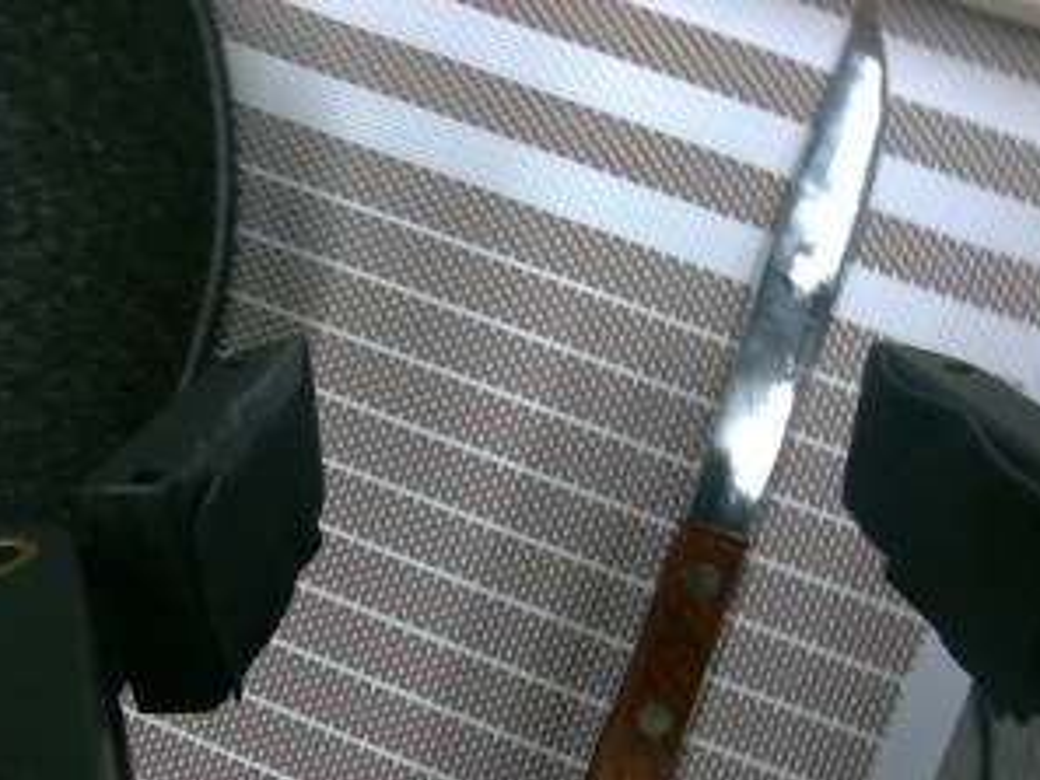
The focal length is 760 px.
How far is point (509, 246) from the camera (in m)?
0.154
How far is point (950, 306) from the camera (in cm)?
14.9
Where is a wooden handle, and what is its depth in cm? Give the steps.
Location: (660, 680)
Edge pixels: (624, 676), (693, 701)
Apparent size = sqrt((693 - 624)^2 + (701 - 676)^2) = 73 px
True size: about 1.4 cm
Depth = focal length * true size / apparent size = 760 * 1.4 / 73 = 14.6 cm
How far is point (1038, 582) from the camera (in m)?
0.075
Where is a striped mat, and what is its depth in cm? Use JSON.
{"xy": [527, 264], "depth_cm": 15.4}
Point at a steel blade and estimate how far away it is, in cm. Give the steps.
Location: (793, 292)
Edge pixels: (768, 260), (838, 283)
Apparent size = sqrt((838 - 768)^2 + (283 - 260)^2) = 74 px
True size: about 1.4 cm
Depth = focal length * true size / apparent size = 760 * 1.4 / 74 = 14.4 cm
